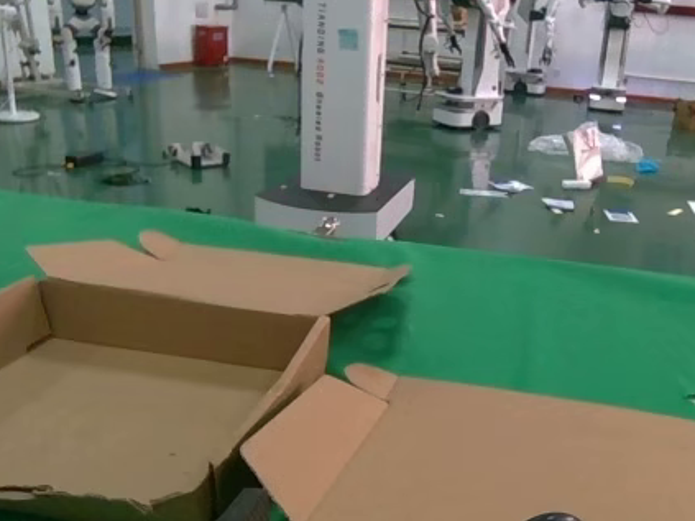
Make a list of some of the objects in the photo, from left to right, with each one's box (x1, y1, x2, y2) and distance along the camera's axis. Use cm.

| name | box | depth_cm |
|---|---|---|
| red box | [194, 25, 228, 66] | 692.4 |
| clear plastic bag | [529, 133, 644, 164] | 514.4 |

